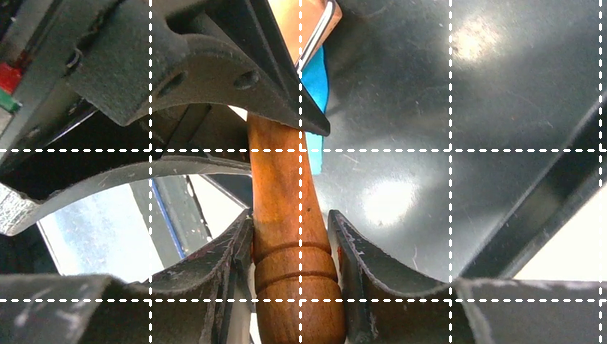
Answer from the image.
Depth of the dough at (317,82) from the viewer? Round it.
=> That's 0.21 m.
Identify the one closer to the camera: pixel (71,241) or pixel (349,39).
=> Pixel (349,39) is the nearer one.
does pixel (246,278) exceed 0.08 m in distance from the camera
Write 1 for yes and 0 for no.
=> 1
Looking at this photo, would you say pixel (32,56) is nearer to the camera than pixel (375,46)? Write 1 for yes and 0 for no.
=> 1
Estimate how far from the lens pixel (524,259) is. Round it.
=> That's 0.17 m.
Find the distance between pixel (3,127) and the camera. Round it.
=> Its depth is about 0.06 m.
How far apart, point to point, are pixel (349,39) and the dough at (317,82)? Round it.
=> Roughly 0.03 m in a straight line.
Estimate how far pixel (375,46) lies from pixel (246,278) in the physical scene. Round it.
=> It's about 0.15 m.
